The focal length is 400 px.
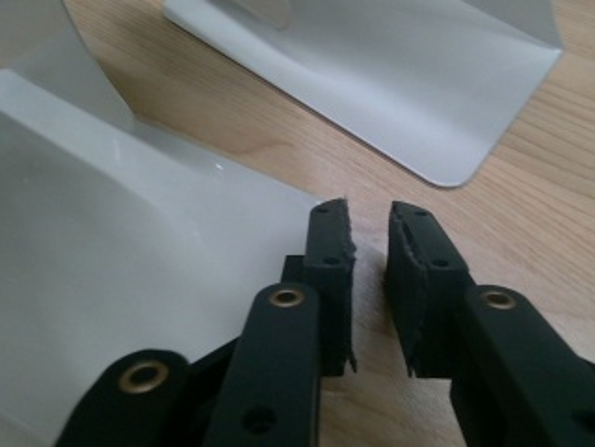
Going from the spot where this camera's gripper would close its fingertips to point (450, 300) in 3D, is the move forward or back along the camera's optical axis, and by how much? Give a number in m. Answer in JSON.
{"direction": "back", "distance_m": 0.039}

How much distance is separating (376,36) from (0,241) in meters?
0.141

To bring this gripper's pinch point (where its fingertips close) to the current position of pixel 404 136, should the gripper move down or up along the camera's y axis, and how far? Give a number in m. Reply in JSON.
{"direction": "up", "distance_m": 0.037}

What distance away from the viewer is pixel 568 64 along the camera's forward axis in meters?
0.145

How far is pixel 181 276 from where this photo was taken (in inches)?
4.47

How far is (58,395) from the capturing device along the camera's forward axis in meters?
0.101

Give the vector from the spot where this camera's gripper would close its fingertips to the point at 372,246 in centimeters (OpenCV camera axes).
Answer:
(0.2, -0.2, 0.1)

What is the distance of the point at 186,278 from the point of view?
0.371 feet

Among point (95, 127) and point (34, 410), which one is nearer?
point (34, 410)

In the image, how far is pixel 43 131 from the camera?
125 millimetres

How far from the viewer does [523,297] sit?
0.223ft

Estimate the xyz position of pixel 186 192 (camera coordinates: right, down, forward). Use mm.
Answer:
(-33, -9, 125)

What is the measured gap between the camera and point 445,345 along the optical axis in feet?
0.244

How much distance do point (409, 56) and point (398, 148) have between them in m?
0.042

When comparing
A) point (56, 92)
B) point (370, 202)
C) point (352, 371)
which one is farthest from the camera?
point (56, 92)

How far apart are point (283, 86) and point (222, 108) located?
2.3cm

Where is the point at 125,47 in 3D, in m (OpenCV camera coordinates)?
(-0.064, -0.066, 0.157)

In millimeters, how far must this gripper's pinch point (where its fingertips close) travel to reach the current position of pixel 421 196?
28

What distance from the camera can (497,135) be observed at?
13.0 cm

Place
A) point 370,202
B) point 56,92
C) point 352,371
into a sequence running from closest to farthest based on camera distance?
point 352,371
point 370,202
point 56,92

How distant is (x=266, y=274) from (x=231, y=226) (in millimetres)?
19

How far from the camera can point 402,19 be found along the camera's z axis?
0.156 metres

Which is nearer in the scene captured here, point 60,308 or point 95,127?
point 60,308

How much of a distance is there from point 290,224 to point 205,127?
0.153 ft

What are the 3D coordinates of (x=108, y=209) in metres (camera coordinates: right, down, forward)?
(-0.055, -0.004, 0.124)

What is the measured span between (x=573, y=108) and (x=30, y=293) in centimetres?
18.1

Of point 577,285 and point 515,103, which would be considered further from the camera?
point 515,103
